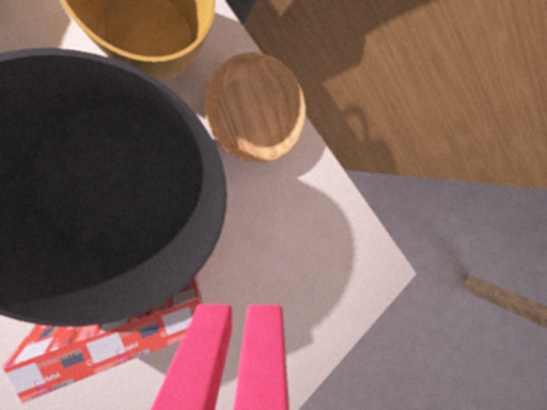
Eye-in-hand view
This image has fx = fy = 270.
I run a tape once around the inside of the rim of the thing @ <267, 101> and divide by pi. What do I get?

10.7 centimeters

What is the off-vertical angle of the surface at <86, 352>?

90°

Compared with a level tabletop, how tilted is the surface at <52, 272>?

86°

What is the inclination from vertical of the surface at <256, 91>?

90°

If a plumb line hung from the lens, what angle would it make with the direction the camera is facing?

23°

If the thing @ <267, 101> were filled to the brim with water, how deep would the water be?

2.7 centimeters

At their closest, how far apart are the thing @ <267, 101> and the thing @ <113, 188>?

2.0 centimeters

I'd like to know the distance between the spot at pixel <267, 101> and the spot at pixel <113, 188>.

18.8 centimeters

